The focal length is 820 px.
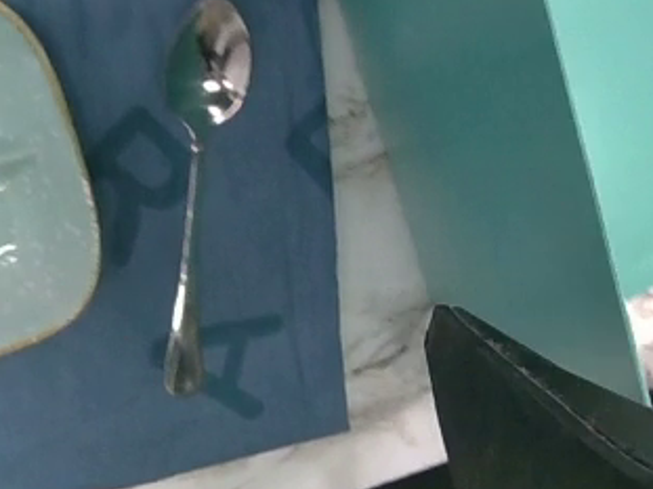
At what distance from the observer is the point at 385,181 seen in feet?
1.26

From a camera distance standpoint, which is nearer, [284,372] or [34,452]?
[34,452]

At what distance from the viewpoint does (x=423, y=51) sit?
0.946ft

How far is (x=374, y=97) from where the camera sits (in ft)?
1.18

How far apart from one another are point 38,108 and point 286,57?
0.353ft

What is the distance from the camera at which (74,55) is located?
30.1cm

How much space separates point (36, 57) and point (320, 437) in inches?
8.70

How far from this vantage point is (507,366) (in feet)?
0.36

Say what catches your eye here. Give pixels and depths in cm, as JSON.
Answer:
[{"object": "spoon", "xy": [223, 59], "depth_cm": 32.0}]

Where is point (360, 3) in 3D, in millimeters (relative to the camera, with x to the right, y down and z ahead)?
(13, -95, 324)

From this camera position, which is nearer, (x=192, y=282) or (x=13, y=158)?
(x=13, y=158)

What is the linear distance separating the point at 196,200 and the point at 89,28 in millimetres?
83

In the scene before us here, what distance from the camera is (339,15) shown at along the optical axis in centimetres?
35.2

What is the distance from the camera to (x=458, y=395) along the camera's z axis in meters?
0.13

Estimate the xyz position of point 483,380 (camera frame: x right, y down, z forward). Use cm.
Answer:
(2.2, 1.9, 11.8)

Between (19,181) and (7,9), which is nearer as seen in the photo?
(7,9)

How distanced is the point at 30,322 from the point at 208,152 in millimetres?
99

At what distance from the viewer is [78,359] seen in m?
0.34
